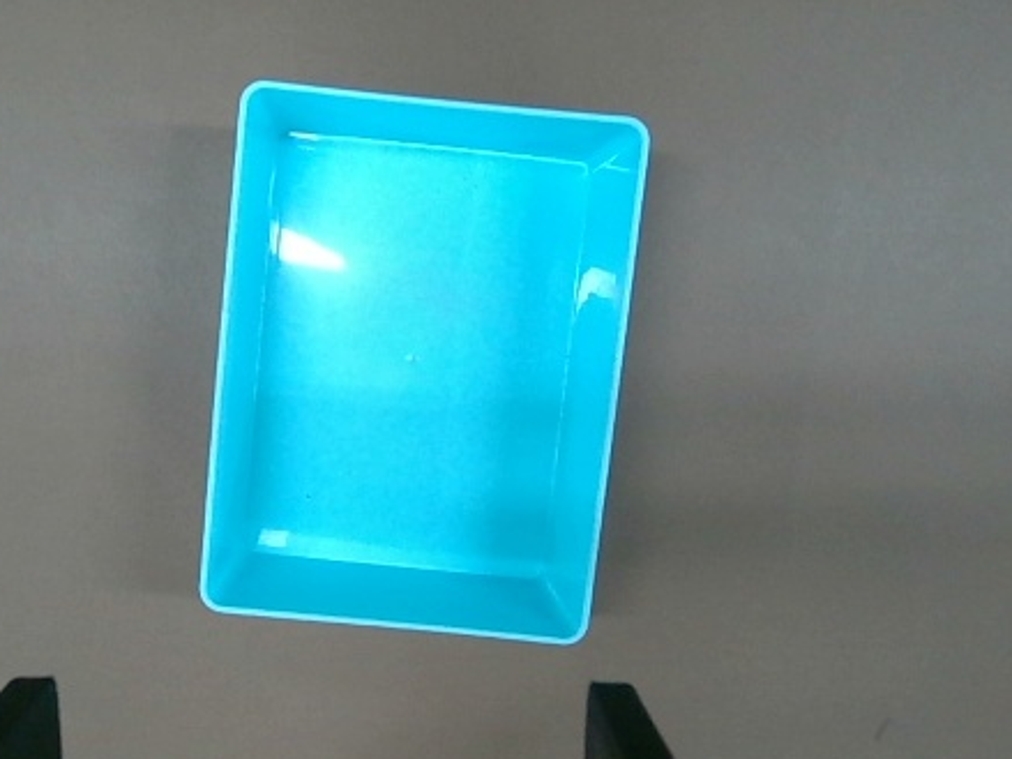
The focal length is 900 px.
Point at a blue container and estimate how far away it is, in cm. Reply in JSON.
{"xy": [429, 252], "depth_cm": 63.0}
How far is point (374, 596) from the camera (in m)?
0.599
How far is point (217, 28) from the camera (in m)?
0.613
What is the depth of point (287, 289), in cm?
63.1
